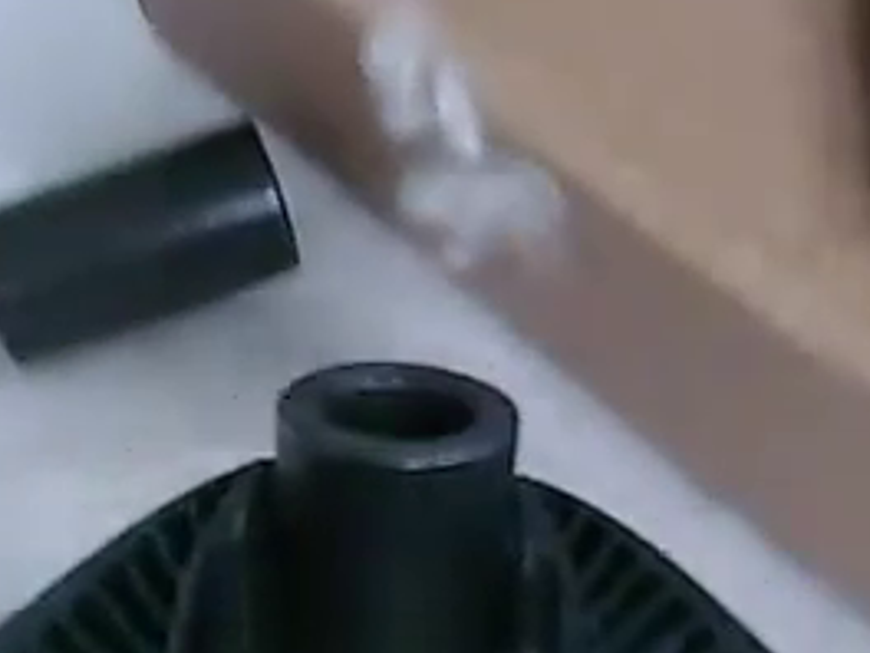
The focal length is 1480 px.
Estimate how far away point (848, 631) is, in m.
0.15
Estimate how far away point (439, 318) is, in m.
0.17
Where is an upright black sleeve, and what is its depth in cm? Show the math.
Pixel: (390, 608)
Edges: (281, 610), (515, 610)
Size in pixels = 515 − 281 = 234 px
Real size ≈ 1.8 cm
Distance = focal length × real size ÷ size in pixels = 1480 × 1.8 ÷ 234 = 11.4 cm
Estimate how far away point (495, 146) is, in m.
0.14
